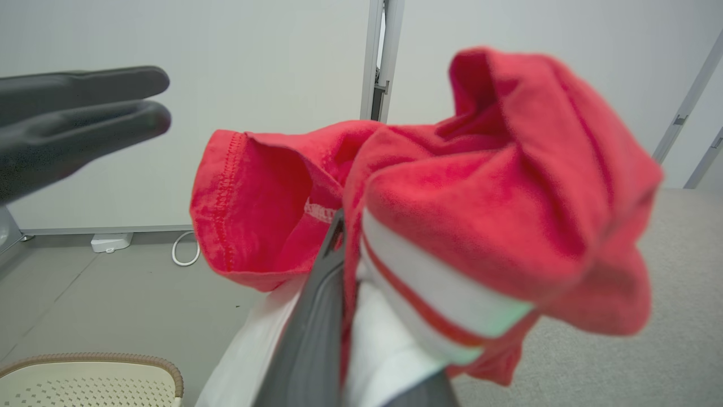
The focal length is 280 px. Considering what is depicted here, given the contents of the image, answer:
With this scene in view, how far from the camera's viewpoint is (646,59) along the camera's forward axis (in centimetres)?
76.3

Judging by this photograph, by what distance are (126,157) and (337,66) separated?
559mm

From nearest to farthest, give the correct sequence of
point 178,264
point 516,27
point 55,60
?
point 55,60, point 516,27, point 178,264

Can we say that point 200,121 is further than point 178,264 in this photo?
No

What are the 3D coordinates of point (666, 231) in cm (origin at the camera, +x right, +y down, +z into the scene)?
(51.0, 4.9, 43.0)

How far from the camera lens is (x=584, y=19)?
0.68m

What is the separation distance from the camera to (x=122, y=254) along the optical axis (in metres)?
0.77

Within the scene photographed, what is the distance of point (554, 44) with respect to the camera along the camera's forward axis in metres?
0.71

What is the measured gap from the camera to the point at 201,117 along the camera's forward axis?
0.65 metres

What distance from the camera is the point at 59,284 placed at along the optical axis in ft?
2.16

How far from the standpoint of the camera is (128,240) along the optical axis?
806 millimetres

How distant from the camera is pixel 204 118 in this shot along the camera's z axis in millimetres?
656

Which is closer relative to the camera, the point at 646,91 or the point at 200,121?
the point at 200,121

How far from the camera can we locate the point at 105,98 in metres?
0.10

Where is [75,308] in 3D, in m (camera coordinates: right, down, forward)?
(-0.660, 0.248, 0.610)

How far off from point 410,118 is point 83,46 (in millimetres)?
747

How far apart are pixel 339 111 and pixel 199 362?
2.097ft

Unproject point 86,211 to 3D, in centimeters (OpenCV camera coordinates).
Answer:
(-73.2, 2.4, 71.2)

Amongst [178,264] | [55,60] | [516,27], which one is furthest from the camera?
[178,264]

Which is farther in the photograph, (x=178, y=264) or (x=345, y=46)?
(x=178, y=264)

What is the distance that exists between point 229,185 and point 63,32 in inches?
29.24

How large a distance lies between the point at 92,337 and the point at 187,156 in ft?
1.46

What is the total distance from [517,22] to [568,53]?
0.632 feet
